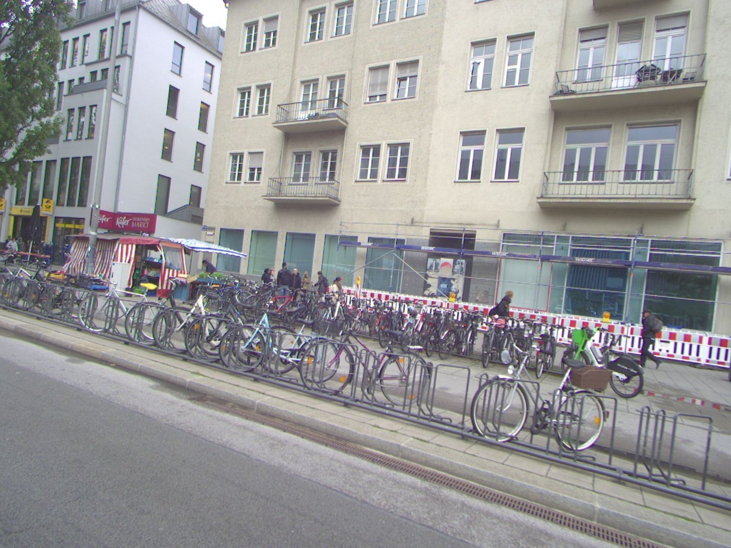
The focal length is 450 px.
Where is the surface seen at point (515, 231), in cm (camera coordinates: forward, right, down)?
(1921, 627, -171)

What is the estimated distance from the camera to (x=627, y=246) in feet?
53.7

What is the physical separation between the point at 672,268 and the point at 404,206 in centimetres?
1088

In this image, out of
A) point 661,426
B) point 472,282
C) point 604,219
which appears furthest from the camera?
point 472,282

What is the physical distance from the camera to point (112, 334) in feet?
25.7

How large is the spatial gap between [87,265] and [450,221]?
49.7ft

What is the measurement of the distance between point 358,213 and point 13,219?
1271 inches

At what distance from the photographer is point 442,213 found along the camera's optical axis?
68.3 feet

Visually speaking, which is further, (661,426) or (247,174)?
(247,174)

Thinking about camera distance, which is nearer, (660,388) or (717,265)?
(660,388)

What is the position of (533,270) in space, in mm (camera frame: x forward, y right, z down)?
(19493, 7124, -143)

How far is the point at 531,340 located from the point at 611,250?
29.4ft

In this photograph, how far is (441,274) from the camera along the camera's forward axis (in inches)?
801

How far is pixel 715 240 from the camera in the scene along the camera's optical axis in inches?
628

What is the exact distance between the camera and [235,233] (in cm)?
2747

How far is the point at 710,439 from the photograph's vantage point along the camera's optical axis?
6222 mm

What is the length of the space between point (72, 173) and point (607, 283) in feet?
116

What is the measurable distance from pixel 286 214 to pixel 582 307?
15495 millimetres

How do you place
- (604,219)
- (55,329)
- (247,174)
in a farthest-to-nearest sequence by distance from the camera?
(247,174)
(604,219)
(55,329)

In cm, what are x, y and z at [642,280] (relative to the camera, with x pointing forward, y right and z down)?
(1696, 1016, 24)

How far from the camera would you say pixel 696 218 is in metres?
16.4

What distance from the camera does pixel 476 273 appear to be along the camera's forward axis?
1986 cm

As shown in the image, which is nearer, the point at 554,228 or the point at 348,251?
the point at 554,228
